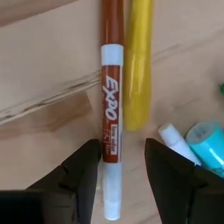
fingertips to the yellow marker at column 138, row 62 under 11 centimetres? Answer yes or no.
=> yes
